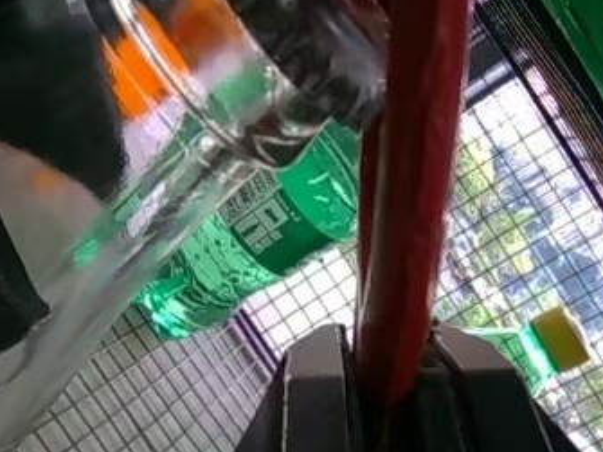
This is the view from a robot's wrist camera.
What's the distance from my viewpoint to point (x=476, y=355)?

roughly 7.8cm

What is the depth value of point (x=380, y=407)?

roughly 7.6cm

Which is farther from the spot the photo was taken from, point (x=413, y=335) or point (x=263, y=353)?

point (x=263, y=353)

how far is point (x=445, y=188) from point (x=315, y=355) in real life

roughly 2.8cm

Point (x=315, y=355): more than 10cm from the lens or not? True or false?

false

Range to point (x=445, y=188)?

roughly 6.5cm

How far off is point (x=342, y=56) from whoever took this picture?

roughly 6.5cm

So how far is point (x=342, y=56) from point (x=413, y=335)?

roughly 2.8cm

